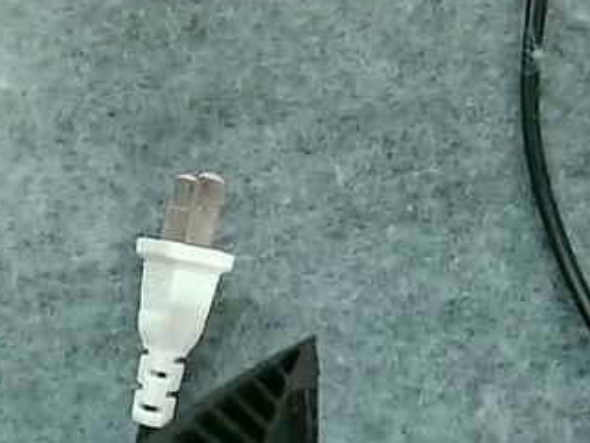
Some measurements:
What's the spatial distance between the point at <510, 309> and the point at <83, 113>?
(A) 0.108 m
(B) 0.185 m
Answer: A
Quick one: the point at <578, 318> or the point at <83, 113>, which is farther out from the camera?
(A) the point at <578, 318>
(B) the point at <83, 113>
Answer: B
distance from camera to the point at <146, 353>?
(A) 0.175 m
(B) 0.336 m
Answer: A
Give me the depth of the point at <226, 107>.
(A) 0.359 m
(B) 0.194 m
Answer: B
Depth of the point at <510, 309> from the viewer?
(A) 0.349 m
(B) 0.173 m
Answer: B
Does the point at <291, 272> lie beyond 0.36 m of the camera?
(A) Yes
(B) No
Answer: B
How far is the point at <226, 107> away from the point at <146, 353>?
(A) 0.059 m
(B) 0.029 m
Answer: A
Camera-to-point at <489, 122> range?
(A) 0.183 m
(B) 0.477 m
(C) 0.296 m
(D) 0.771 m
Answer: A
